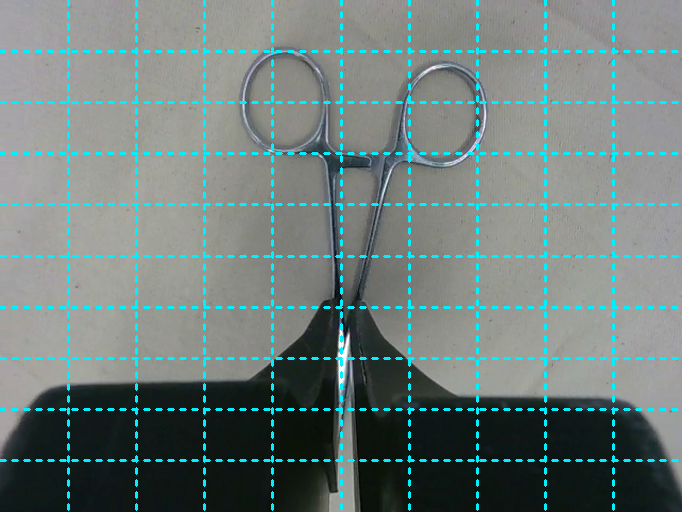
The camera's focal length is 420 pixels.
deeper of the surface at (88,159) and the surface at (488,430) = the surface at (88,159)
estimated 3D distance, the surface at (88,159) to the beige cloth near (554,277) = 0.164 m
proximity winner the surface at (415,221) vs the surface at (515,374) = the surface at (415,221)
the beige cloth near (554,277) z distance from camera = 0.150 m
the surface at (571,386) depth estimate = 0.166 m
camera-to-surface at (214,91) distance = 0.128 m
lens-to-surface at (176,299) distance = 0.153 m
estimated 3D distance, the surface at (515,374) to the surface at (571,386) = 0.024 m
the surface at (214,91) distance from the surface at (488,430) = 0.127 m
